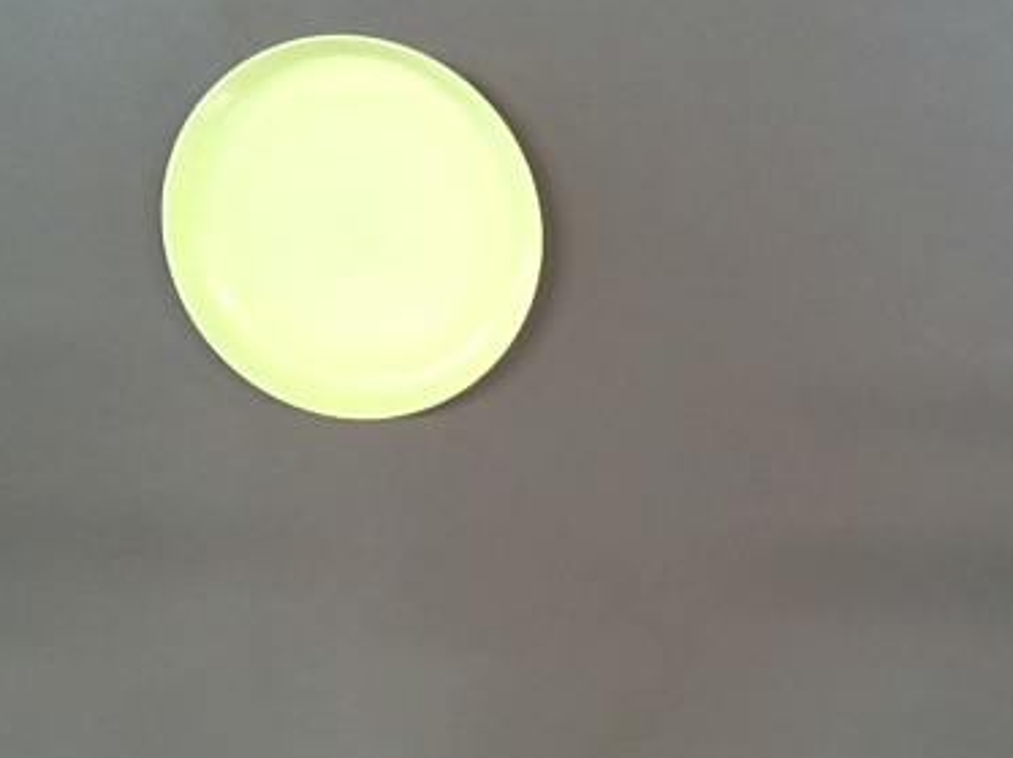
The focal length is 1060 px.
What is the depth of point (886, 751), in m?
0.628
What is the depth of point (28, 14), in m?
0.498
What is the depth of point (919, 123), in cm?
51.4
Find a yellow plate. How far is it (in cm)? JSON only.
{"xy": [354, 218], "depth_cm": 52.4}
